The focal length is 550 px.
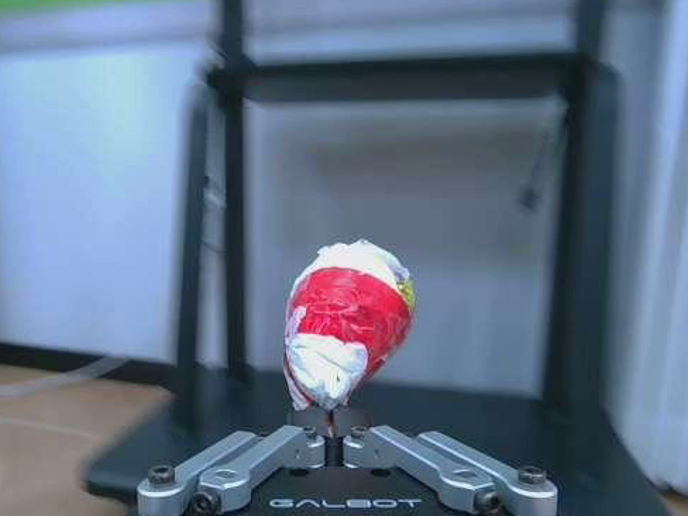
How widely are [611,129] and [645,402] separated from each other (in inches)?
15.31

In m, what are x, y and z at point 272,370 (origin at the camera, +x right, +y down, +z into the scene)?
(-0.133, 0.209, 1.006)

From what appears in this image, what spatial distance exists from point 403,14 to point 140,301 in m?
0.738

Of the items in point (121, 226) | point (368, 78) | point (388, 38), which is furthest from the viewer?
point (121, 226)

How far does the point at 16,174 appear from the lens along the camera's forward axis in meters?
1.140

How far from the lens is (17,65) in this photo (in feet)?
3.615

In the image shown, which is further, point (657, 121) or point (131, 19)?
point (131, 19)

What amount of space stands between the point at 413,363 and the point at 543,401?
233 millimetres

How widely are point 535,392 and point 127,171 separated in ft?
2.873

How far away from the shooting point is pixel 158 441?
2.375 feet

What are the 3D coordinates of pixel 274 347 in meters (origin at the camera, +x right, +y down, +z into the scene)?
(-0.137, 0.176, 1.061)

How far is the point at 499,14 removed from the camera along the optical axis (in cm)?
90.9

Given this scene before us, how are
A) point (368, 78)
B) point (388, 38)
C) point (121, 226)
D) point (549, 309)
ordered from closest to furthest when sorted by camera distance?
point (368, 78) < point (549, 309) < point (388, 38) < point (121, 226)

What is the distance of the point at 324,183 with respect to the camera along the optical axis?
100.4cm

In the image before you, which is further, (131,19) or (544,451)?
(131,19)

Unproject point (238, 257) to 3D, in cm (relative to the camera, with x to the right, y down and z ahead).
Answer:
(-17.6, 0.0, 91.1)

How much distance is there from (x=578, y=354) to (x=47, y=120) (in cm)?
107.0

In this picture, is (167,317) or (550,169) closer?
(550,169)

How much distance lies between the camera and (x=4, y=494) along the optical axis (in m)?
0.723

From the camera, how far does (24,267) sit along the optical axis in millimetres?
1171

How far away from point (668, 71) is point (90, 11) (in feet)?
3.221

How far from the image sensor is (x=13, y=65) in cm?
110.3

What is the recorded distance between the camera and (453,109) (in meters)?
0.942
